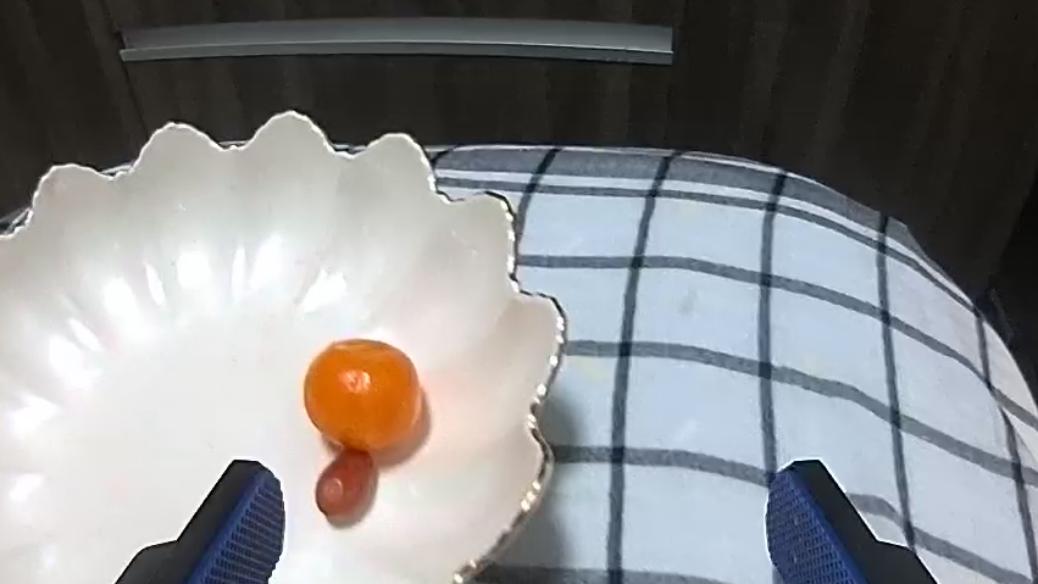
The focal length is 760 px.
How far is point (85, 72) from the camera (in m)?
0.750
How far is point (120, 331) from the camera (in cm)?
32.2
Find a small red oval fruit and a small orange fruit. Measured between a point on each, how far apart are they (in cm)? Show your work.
Small red oval fruit: pixel (348, 484), depth ≈ 25.5 cm
Small orange fruit: pixel (362, 385), depth ≈ 26.2 cm
Gap across the image ≈ 3.6 cm
Depth gap = 26.2 − 25.5 = 0.7 cm
Total distance = √(gap across the image² + depth gap²) = √(3.6² + 0.7²) = 3.7 cm
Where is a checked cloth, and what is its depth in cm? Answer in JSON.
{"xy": [755, 320], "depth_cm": 33.0}
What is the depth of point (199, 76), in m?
0.741
